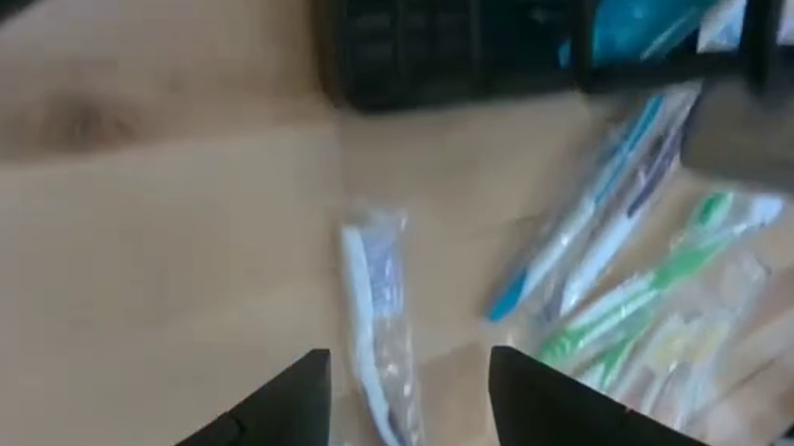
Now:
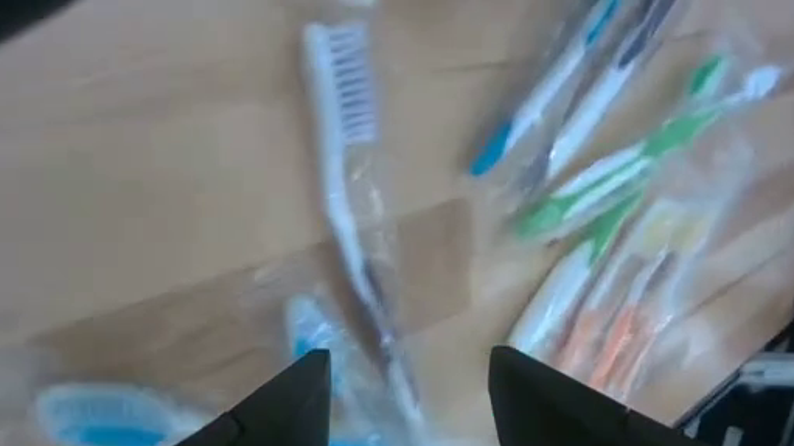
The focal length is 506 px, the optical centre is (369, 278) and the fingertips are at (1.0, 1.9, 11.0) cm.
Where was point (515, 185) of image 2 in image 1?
[531, 324]
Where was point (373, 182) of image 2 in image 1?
[399, 340]
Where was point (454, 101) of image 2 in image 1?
[475, 258]
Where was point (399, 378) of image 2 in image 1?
out of view
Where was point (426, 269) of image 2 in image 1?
[444, 404]
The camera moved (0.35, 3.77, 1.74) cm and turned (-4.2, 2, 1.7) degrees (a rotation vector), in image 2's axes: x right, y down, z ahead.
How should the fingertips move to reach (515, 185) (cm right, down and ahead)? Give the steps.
In image 1: (531, 324)
Lens distortion: small
Corrected for the turn = (531, 324) rotated by (4.2, -2, -1.7) degrees = (512, 282)
Shift in y = 282 − 185 = 97 px
Pixels from centre = 282 − 278 = 4 px
Depth = (focal length × move down − pixels from centre × move ahead) / shift = (506 × 3.77 − 4 × 1.74) / 97 = (1907.62 − 6.96) / 97 = 1900.66 / 97 = 19.6 cm
Right of the camera = (x − centre x) × depth / focal length = (515 − 369) × 19.6 / 506 = 5.7 cm
Down from the camera = (y − centre y) × depth / focal length = (185 − 278) × 19.6 / 506 = -3.6 cm
From the fingertips = (right, down, depth) − fingertips = (5.7, -3.6, 19.6) − (1.0, 1.9, 11.0) = (4.7, -5.5, 8.6) cm
Would the fingertips close on that exact spot? no
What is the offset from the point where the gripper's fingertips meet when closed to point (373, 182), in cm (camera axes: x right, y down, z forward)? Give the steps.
In image 1: (399, 340)
Lens distortion: small
Corrected for the turn = (399, 340) rotated by (4.2, -2, -1.7) degrees = (382, 302)
Shift in y = 302 − 182 = 120 px
Pixels from centre = 302 − 278 = 24 px
Depth = (focal length × move down − pixels from centre × move ahead) / shift = (506 × 3.77 − 24 × 1.74) / 120 = (1907.62 − 41.76) / 120 = 1865.86 / 120 = 15.5 cm
Right of the camera = (x − centre x) × depth / focal length = (373 − 369) × 15.5 / 506 = 0.1 cm
Down from the camera = (y − centre y) × depth / focal length = (182 − 278) × 15.5 / 506 = -2.9 cm
From the fingertips = (right, down, depth) − fingertips = (0.1, -2.9, 15.5) − (1.0, 1.9, 11.0) = (-0.9, -4.8, 4.5) cm
Would the fingertips close on that exact spot? no
